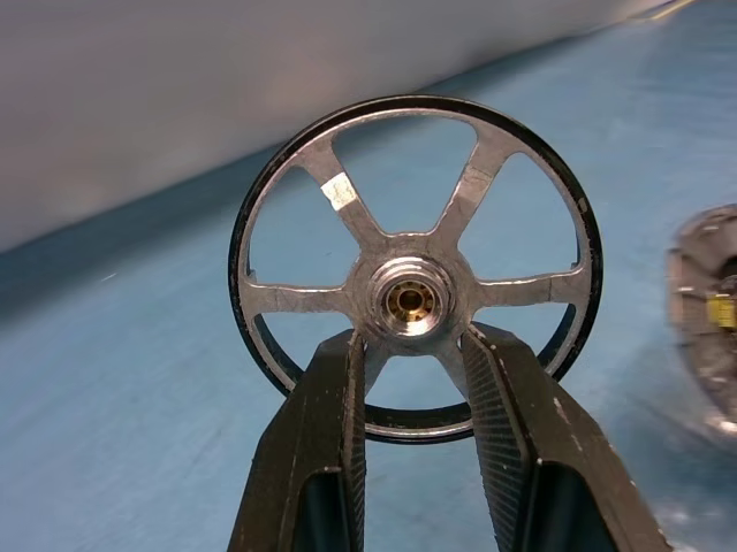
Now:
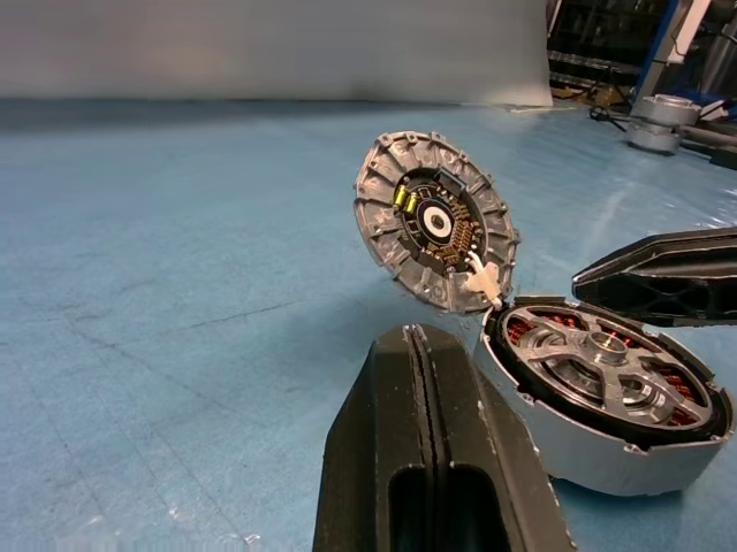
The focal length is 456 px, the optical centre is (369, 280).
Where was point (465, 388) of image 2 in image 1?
on the gripper
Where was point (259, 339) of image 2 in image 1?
hidden
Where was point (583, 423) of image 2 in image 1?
out of view
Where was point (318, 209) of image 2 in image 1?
[519, 255]
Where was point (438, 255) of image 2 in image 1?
out of view
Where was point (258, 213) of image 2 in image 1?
hidden
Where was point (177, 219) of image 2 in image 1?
hidden
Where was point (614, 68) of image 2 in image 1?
out of view
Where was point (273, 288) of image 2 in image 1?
hidden
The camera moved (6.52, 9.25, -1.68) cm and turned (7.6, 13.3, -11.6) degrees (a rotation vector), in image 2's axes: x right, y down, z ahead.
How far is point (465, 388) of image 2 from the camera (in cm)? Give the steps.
Same point in image 1: it moves with the camera, so can't triangulate
Depth by eye ≈ 7.4 cm
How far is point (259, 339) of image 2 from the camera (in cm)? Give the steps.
Same point in image 1: hidden, so can't triangulate
Depth by eye ≈ 21.0 cm
